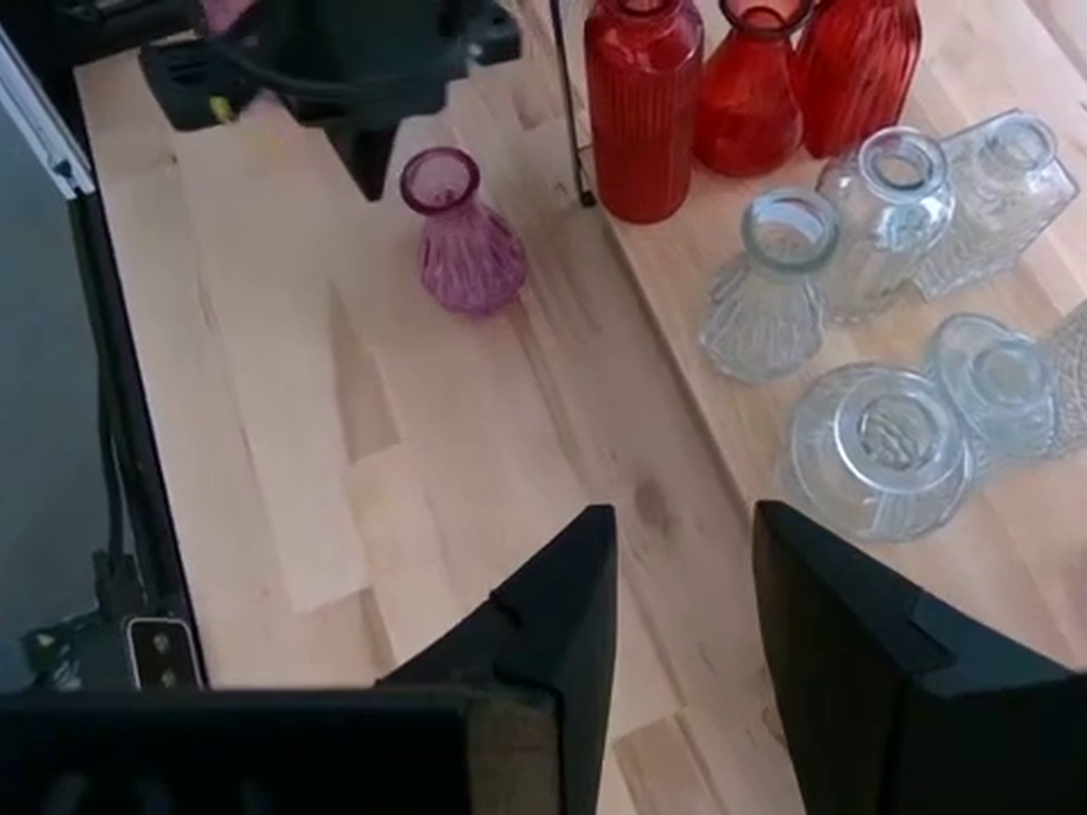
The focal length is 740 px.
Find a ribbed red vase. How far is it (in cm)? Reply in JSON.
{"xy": [644, 32], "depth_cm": 31.2}
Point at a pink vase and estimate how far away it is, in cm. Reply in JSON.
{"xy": [474, 256], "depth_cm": 40.6}
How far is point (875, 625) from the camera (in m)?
0.068
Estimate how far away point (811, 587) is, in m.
0.079
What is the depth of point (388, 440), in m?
0.419
